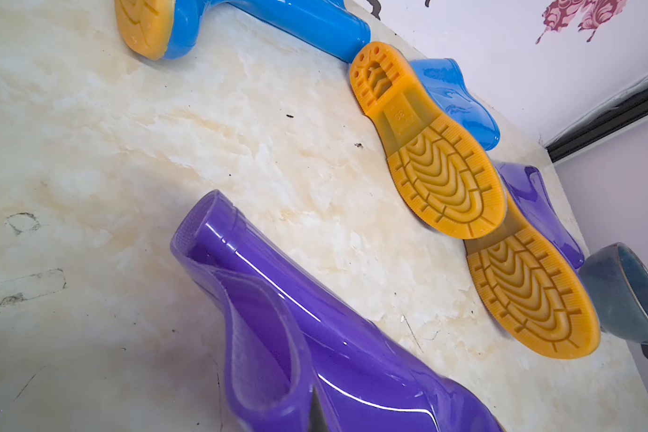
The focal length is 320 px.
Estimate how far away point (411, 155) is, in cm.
34.4
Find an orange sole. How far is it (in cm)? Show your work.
Location: (438, 163)
Endpoints: (350, 67), (492, 231)
Apparent size = sqrt((492 - 350)**2 + (231 - 67)**2) = 217 px
Physical size ~ 23.7 cm
Distance = focal length * physical size / apparent size = 320 * 23.7 / 217 = 34.9 cm
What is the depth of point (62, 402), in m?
0.15
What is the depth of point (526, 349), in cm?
36.8
